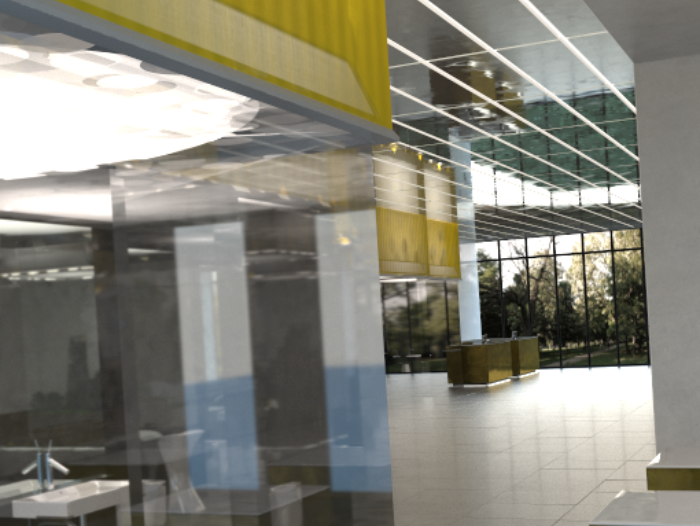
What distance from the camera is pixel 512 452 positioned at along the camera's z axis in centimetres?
2234

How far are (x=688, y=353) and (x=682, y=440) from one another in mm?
983

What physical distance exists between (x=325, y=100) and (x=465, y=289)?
4594cm

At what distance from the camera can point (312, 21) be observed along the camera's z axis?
716 cm

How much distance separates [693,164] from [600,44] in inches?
94.1

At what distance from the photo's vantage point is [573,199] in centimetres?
3706

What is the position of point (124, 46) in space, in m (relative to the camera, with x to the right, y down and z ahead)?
(-0.98, -0.94, 5.04)

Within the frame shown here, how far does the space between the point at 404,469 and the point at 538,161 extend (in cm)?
924

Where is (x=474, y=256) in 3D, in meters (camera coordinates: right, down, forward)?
(5.44, -0.25, 54.57)

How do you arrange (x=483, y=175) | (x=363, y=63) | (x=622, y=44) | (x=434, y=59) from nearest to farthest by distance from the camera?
(x=363, y=63) < (x=622, y=44) < (x=434, y=59) < (x=483, y=175)

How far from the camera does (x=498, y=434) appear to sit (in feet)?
84.4

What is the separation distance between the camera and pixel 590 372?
48705mm

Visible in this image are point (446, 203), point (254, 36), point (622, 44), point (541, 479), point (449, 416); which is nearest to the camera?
point (254, 36)

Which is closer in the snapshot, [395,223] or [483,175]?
[483,175]

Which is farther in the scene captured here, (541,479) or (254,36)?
(541,479)

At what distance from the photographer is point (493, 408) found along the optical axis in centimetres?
3288

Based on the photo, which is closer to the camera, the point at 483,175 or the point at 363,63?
the point at 363,63

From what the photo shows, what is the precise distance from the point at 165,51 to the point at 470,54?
1054 centimetres

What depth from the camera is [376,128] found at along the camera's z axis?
8.03 m

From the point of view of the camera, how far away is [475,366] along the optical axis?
4380 cm

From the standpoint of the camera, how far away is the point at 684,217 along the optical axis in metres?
14.0

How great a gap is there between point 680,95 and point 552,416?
650 inches

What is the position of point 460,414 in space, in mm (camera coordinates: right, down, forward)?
(2824, 4015, 31558)
